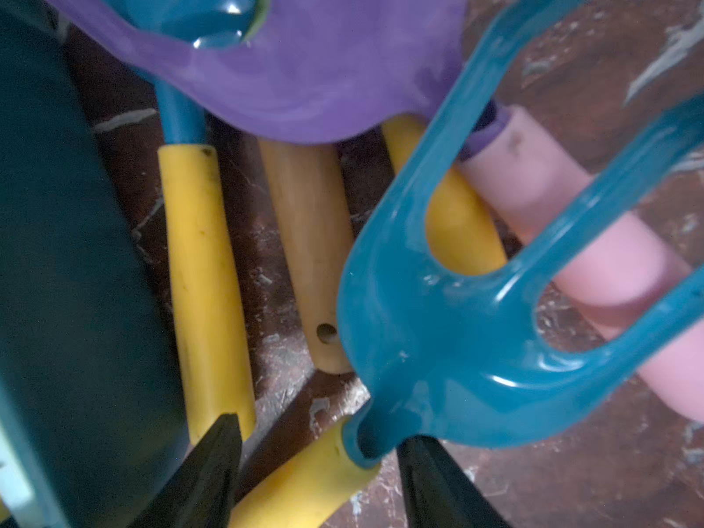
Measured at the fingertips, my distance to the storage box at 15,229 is 0.096 metres.
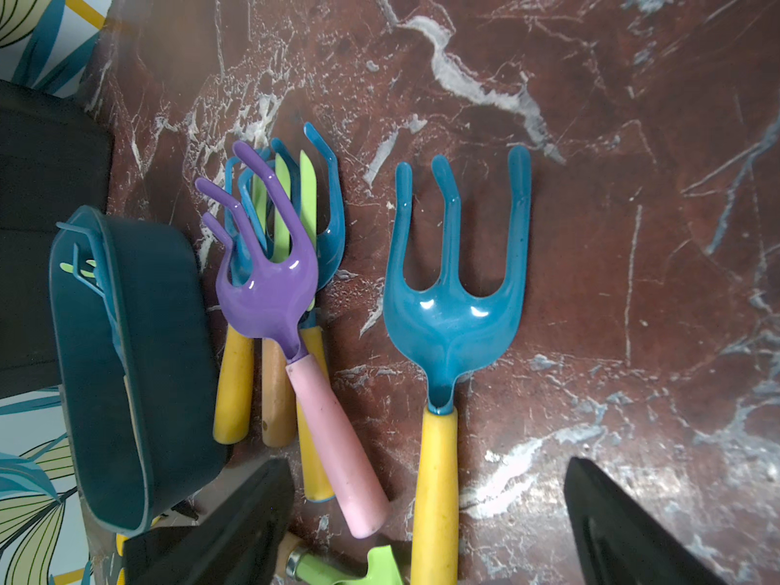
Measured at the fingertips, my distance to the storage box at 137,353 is 0.258 metres.
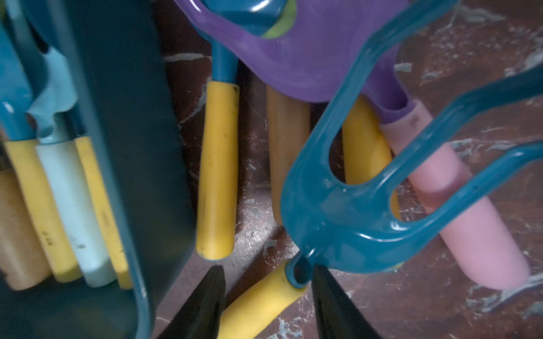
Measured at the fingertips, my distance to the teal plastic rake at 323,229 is 0.035 metres.
